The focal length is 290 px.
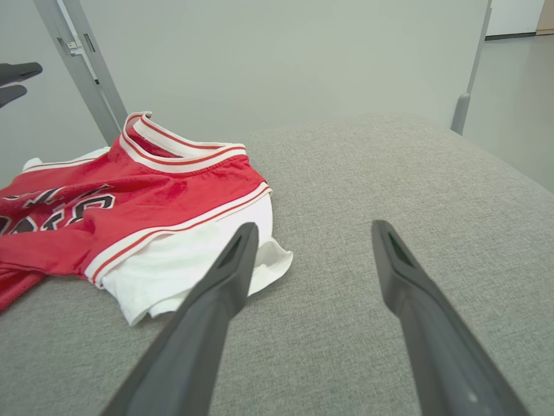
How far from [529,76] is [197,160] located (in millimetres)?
2203

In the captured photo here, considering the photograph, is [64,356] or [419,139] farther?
[419,139]

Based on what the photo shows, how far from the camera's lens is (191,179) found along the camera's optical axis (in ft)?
0.993

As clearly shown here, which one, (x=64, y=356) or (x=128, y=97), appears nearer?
(x=64, y=356)

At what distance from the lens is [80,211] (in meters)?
0.271

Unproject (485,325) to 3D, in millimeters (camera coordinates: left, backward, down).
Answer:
(-131, -165, 74)

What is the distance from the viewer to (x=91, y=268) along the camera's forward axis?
0.213m

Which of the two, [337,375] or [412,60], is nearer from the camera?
[337,375]

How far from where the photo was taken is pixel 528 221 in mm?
228

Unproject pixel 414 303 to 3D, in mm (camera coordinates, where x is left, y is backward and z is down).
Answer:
(-35, -70, 25)

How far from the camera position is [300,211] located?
0.264 m

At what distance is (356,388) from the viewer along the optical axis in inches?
5.96

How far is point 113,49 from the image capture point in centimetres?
62.7

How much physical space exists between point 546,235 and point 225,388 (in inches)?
10.69

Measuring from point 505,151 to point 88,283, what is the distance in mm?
1309

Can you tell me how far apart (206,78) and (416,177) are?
1.906 ft

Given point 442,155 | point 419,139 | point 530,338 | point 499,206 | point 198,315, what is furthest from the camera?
point 419,139

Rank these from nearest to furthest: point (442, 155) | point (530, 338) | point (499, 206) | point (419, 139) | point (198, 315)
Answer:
1. point (198, 315)
2. point (530, 338)
3. point (499, 206)
4. point (442, 155)
5. point (419, 139)

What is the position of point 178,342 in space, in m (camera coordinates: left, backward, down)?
(0.021, -0.064, 0.029)

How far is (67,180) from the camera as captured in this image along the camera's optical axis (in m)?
0.339

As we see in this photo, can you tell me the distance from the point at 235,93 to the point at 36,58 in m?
0.413

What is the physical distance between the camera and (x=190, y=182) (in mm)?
299

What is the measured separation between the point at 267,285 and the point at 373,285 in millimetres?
75
